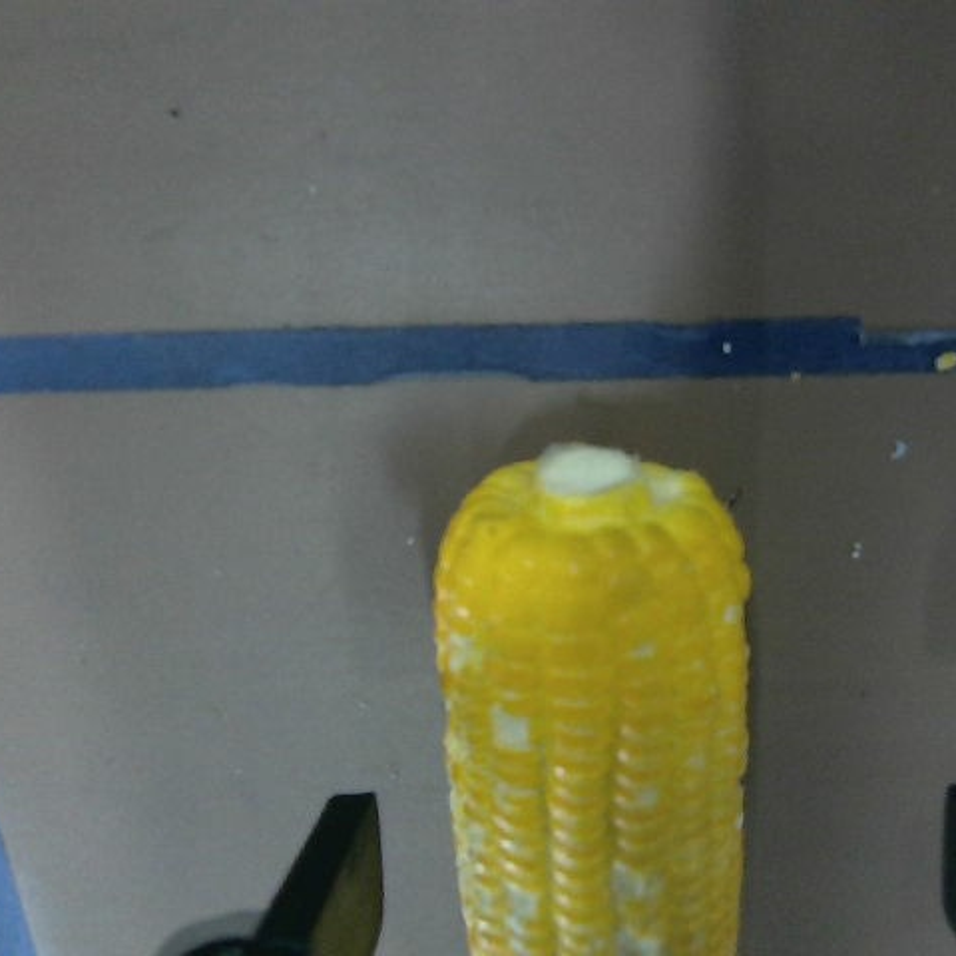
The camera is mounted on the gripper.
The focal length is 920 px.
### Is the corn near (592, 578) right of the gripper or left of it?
left

